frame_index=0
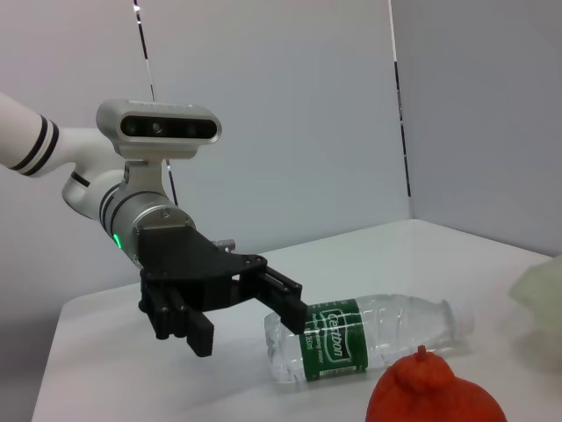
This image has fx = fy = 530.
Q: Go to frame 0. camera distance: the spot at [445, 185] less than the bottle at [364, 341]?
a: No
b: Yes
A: a
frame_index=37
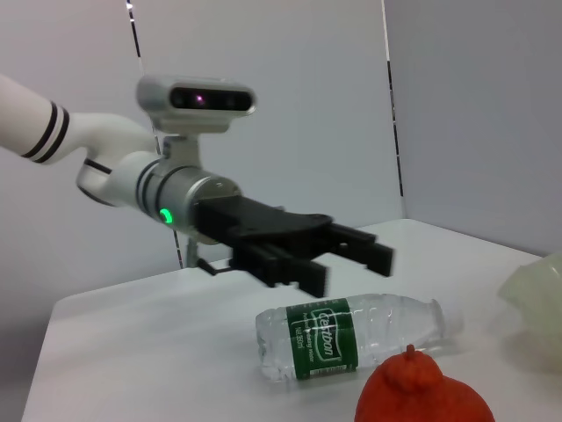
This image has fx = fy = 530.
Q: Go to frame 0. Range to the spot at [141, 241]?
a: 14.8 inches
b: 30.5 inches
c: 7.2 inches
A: a
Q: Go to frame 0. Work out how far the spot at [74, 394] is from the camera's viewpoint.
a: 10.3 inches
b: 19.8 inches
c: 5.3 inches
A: b
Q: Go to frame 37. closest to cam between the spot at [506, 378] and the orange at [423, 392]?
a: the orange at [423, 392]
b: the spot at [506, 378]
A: a
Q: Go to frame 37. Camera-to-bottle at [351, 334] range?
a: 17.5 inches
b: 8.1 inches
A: a
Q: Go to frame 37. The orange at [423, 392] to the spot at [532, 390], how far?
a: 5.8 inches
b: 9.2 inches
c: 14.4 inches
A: a
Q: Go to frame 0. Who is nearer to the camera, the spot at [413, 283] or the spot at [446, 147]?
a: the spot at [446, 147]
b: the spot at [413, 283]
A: b
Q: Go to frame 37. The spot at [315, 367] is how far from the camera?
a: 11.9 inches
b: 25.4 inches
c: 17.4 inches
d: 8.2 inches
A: c
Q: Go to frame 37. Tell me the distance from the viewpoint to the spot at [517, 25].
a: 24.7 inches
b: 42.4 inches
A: a
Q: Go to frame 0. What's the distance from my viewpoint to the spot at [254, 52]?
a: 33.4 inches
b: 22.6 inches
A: a
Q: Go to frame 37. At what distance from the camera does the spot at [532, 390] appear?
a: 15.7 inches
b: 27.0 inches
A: a
